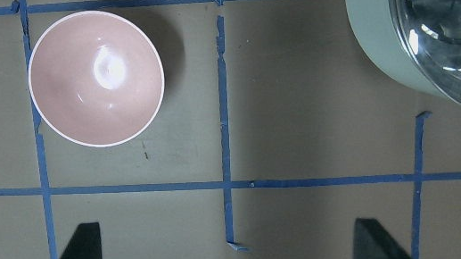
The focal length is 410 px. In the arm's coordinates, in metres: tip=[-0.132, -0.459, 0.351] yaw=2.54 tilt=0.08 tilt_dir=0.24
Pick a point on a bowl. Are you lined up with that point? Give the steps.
Bowl: pixel (95, 75)
Going straight down, the gripper lands at: (218, 81)
Error right in the picture ≈ -0.152 m
Error up in the picture ≈ 0.009 m
Picture right, in the arm's axes = (cos(yaw), sin(yaw)) = (cos(2.54), sin(2.54)) = (-0.824, 0.566)
Picture up, in the arm's axes = (-sin(yaw), cos(yaw)) = (-0.566, -0.824)
Move = error right × picture right + error up × picture up = -0.152 × (-0.824, 0.566) + 0.009 × (-0.566, -0.824) = (0.120, -0.093) m
New position = tip + move = (-0.132, -0.459) + (0.120, -0.093) = (-0.012, -0.552) m
Distance to move = √(0.120² + (-0.093)²) = 0.152 m
Lined up (within 0.02 m)? 0.152 ≥ 0.02, so no
